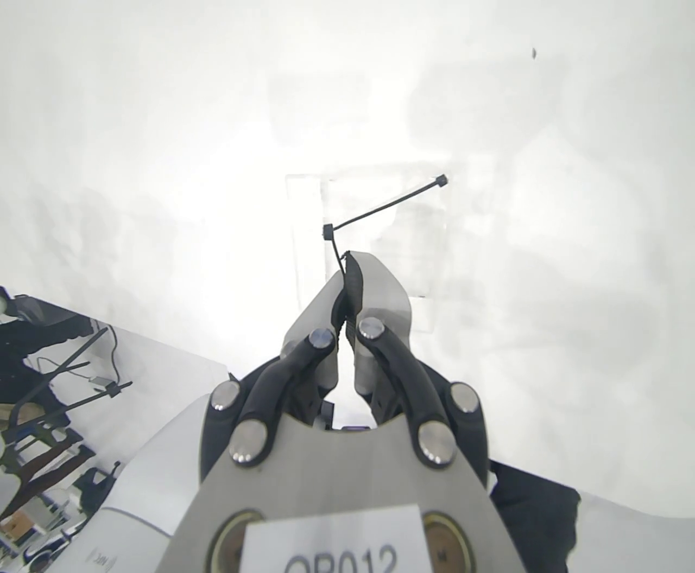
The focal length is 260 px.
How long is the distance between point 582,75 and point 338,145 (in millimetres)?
131

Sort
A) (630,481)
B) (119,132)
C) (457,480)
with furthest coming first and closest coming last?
(119,132), (630,481), (457,480)

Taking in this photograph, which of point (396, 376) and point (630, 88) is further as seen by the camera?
point (630, 88)

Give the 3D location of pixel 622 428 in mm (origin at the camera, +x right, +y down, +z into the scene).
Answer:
(192, 111, 173)

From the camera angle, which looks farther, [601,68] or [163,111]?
[163,111]

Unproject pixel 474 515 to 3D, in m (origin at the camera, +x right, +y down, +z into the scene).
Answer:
(0.024, 0.047, 0.047)

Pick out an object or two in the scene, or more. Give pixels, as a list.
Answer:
- clear rectangular sheet (419, 239)

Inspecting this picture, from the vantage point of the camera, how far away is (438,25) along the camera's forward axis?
0.129m

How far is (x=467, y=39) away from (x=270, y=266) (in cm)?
20.0

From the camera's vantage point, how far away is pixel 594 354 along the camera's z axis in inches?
6.40

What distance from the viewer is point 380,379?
80mm

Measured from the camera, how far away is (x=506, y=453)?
21.2 centimetres

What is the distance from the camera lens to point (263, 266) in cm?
22.3

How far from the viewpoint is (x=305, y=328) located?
92 mm

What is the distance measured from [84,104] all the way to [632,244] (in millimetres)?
438

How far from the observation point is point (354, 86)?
0.496ft

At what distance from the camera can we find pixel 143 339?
1.688m

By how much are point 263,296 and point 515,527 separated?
862 mm
